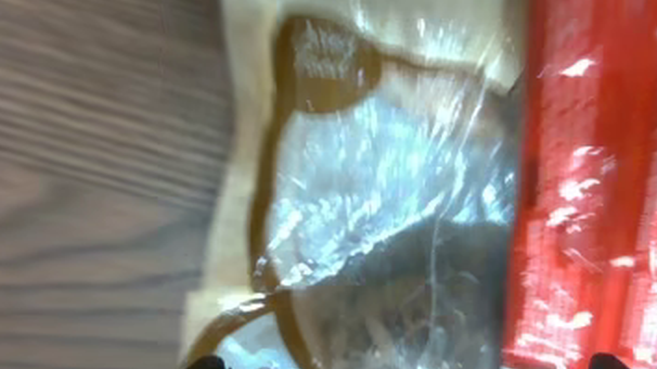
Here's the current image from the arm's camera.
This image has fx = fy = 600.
### Estimate how far from the lens pixel (509, 21) is. Answer in centimetres.
10.7

### Estimate how far from the lens pixel (498, 49) is. Answer in centimetres.
11.0

### Estimate how far from the lens pixel (307, 2) is. Answer in centimetres.
11.1

